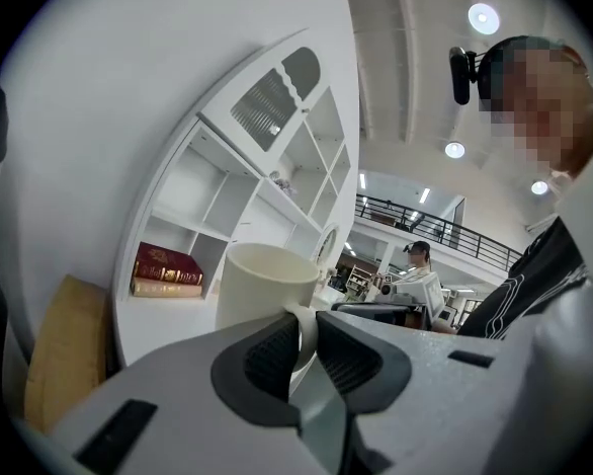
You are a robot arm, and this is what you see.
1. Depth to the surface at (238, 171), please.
Somewhere near 52cm.
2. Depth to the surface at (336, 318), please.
Somewhere near 9cm.
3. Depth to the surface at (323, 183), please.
Somewhere near 88cm.
